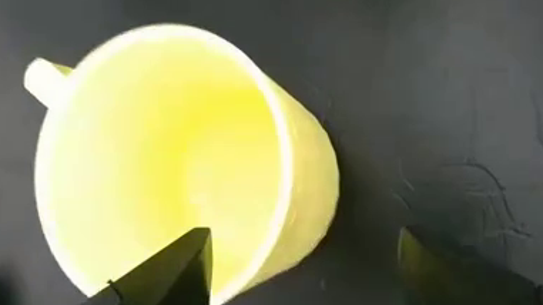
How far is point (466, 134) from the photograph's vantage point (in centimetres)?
18.6

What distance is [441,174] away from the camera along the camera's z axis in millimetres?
188

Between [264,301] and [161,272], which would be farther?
[264,301]

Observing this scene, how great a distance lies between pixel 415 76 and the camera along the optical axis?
0.195m

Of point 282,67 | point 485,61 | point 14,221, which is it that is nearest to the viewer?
point 485,61

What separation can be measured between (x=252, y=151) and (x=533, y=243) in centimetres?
11.5

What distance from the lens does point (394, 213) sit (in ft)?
0.632

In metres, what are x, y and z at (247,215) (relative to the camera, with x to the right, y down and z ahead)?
(-0.011, 0.028, 0.200)

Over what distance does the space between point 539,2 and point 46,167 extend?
0.619 ft

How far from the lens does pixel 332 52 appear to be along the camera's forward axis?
0.208 meters

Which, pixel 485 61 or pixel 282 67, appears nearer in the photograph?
pixel 485 61

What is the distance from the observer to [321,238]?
0.202m

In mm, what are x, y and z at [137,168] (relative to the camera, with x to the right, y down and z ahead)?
(-50, 6, 171)

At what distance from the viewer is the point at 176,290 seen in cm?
7.4

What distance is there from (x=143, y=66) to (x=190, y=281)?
81mm

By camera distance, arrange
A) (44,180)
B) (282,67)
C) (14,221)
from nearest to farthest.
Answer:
(44,180), (282,67), (14,221)

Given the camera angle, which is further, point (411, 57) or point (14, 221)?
point (14, 221)

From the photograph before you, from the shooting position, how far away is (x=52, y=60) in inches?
10.42

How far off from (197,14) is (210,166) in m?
0.081

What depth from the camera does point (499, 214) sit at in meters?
0.180

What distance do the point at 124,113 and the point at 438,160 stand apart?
0.123 metres

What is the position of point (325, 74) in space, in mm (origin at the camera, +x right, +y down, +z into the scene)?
(24, -35, 208)

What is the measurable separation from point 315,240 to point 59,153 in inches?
4.13
